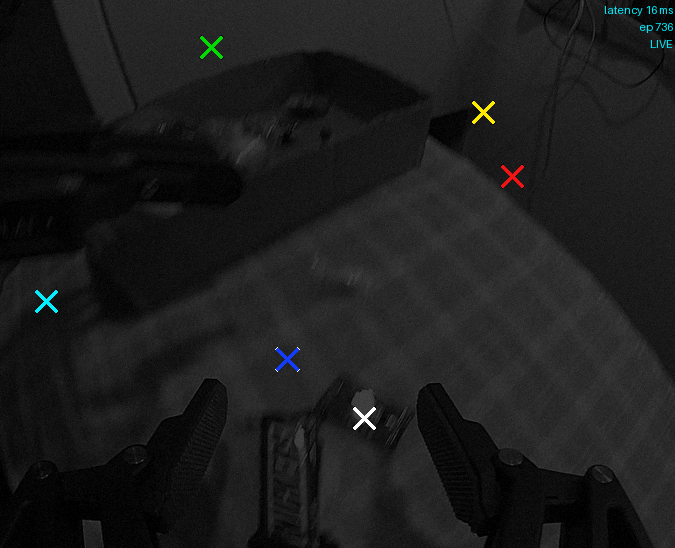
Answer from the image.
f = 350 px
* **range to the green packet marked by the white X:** 160 mm.
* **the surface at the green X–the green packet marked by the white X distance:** 367 mm.
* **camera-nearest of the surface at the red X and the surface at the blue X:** The surface at the blue X.
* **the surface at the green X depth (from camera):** 289 mm.
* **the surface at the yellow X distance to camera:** 641 mm.
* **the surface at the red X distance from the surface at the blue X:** 676 mm.
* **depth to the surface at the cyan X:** 200 mm.
